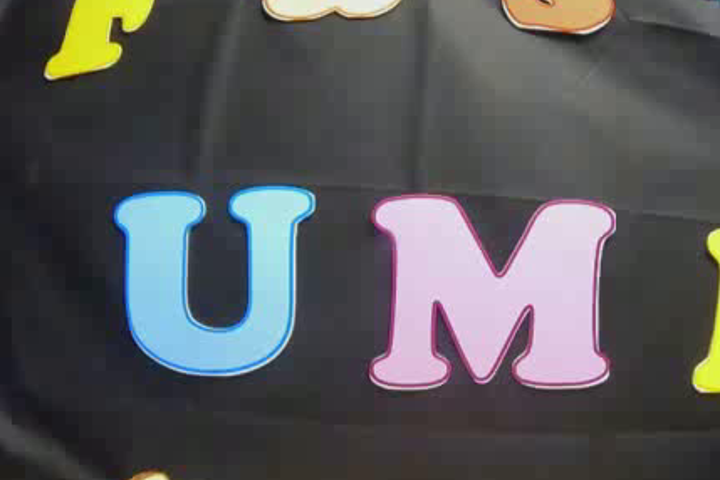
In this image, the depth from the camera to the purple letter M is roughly 775 mm.
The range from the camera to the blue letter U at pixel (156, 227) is 764 mm.
